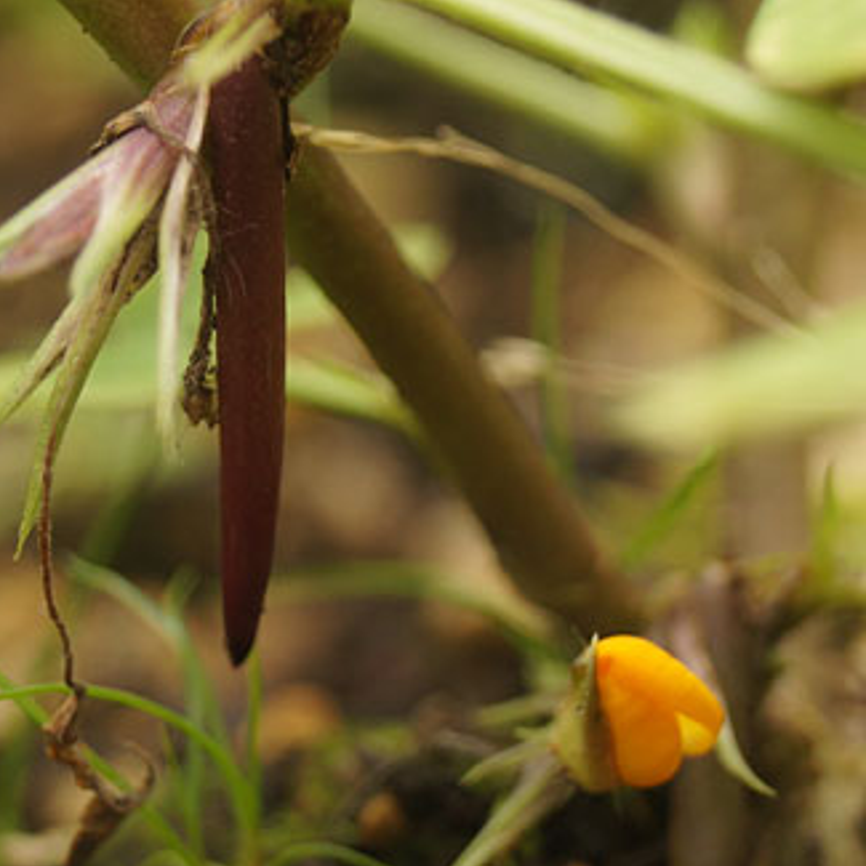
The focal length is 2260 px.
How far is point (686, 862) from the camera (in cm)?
14.2
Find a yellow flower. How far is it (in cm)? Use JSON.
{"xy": [651, 710], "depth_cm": 12.9}
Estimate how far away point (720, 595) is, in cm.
14.9
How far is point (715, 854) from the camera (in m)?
0.142
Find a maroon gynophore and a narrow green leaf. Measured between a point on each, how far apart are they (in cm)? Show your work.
Maroon gynophore: at (249, 334), depth ~ 11.7 cm
Narrow green leaf: at (507, 824), depth ~ 13.9 cm
Gap across the image ~ 3.2 cm
Depth gap = 13.9 - 11.7 = 2.2 cm
Straight-line distance = sqrt(gap across the image**2 + depth gap**2) = sqrt(3.2**2 + 2.2**2) = 3.9 cm
